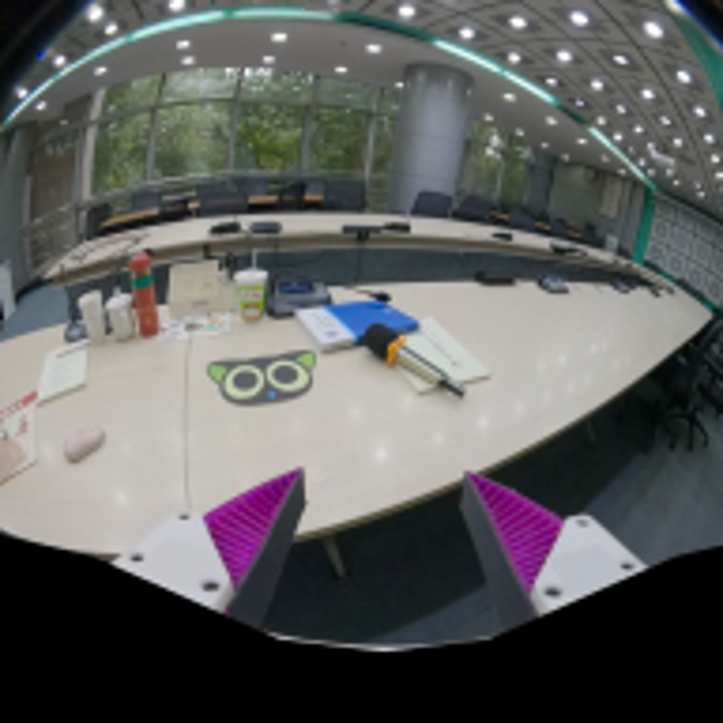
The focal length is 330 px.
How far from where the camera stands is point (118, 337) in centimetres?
72.5

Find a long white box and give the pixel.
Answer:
(434, 355)

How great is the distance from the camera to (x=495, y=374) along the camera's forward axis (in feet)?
2.541

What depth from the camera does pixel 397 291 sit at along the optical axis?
1186 mm

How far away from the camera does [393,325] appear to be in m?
0.869

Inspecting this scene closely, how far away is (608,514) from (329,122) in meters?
6.374

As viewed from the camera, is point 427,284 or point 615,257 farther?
point 615,257

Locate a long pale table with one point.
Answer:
[378,423]

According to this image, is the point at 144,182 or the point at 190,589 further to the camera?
the point at 144,182

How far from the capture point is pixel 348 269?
2.479m

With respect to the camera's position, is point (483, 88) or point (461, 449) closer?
point (461, 449)

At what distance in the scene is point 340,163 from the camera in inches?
205.81

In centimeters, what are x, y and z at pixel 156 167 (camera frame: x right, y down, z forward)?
(-333.6, -300.6, 371.5)

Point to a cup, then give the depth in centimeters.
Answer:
(250, 295), 82.2 centimeters

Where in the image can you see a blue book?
[370, 318]

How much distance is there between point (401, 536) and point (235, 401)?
2.970ft

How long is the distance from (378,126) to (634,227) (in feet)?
23.101

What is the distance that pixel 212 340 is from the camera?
785mm

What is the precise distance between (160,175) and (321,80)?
10.346ft

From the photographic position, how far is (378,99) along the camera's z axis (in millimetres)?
4701

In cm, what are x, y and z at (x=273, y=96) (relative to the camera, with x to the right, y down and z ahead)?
(-157.3, -435.0, 393.5)
